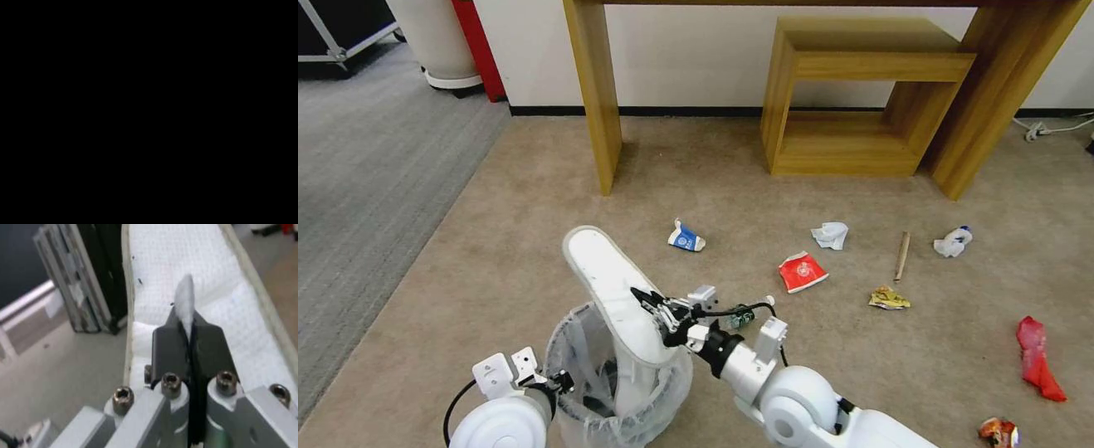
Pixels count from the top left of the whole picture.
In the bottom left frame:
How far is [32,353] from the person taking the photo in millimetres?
2254

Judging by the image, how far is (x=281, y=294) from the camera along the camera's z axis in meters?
1.097

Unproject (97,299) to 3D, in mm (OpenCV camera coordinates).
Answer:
(-341, -184, 1600)

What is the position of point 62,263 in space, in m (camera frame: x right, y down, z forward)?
(-0.617, -0.390, 1.724)

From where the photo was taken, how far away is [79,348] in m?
1.751

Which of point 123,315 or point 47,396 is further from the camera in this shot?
point 123,315

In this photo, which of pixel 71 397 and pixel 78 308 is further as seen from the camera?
pixel 78 308

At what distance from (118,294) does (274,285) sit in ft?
3.145

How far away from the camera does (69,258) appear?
1622mm

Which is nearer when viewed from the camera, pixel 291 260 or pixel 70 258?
pixel 291 260

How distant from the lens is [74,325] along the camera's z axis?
2017 millimetres

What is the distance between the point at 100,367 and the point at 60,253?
2.419 ft

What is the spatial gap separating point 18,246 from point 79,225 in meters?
4.279

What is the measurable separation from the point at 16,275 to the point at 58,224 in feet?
13.528

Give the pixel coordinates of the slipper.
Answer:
(181,242)

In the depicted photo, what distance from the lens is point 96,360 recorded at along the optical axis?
1454mm

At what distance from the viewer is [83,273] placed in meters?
1.578

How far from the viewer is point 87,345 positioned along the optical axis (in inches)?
68.12
